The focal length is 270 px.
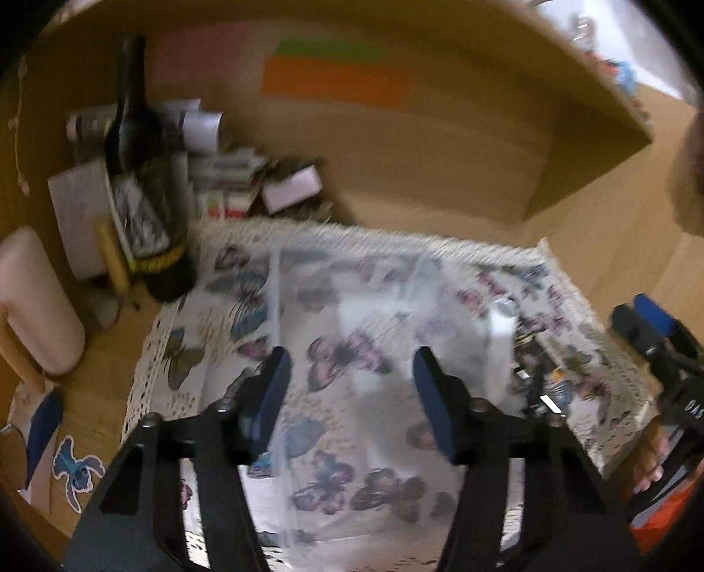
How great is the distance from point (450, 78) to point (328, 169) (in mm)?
242

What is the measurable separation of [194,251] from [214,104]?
0.212m

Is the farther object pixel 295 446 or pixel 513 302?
pixel 513 302

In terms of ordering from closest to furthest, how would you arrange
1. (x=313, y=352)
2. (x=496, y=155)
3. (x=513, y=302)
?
(x=313, y=352) < (x=513, y=302) < (x=496, y=155)

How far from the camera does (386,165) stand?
0.391 metres

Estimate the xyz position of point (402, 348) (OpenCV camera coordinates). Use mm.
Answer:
(51, 65, 266)

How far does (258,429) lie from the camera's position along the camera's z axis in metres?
0.068

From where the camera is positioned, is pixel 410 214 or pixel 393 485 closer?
pixel 393 485

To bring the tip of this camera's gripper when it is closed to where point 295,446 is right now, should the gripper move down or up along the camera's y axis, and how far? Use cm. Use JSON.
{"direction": "down", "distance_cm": 8.8}

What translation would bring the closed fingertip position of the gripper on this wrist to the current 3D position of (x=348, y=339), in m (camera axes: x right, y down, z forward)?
(-0.003, 0.020, 0.133)

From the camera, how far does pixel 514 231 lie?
499mm

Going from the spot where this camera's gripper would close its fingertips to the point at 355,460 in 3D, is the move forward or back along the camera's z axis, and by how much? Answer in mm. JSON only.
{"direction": "forward", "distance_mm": 44}

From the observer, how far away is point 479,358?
270mm

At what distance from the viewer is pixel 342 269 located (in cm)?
33.4

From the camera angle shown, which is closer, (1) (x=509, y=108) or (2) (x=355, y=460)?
(2) (x=355, y=460)

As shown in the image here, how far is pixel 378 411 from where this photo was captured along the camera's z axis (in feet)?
0.691

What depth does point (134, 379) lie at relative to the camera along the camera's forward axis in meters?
0.182

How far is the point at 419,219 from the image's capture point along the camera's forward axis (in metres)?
0.462

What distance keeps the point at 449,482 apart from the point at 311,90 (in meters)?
0.466

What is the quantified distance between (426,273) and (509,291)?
0.477ft

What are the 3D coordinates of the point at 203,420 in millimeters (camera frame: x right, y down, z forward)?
(-44, 41, 65)

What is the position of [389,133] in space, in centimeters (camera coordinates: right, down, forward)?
(5.6, -22.6, 35.6)

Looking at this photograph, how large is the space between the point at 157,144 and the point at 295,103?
0.680 ft

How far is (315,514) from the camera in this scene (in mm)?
137

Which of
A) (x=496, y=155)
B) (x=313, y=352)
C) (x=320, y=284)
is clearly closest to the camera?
(x=313, y=352)

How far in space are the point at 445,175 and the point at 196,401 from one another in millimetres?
462

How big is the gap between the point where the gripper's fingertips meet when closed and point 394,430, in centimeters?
11.5
